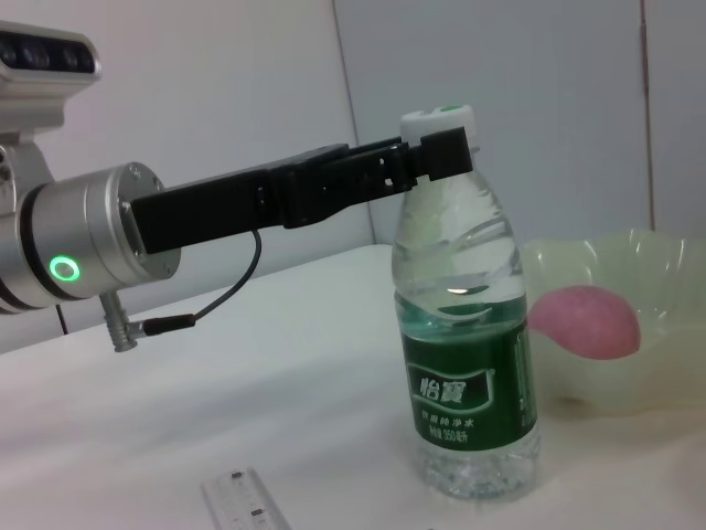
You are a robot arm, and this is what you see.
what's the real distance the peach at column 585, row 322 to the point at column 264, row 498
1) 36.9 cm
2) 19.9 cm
2
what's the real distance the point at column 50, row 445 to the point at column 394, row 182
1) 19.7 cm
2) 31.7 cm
2
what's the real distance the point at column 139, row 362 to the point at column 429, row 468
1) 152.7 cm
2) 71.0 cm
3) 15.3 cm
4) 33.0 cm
4
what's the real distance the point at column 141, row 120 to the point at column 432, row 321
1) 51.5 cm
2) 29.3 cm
1
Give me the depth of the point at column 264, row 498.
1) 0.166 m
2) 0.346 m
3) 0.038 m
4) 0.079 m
2
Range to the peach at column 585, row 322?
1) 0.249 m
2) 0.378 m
2
